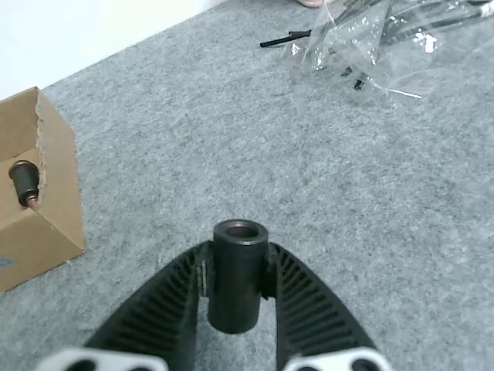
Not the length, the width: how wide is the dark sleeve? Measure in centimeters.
2.0
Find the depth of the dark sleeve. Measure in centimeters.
12.5
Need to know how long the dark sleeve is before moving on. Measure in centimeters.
4.2
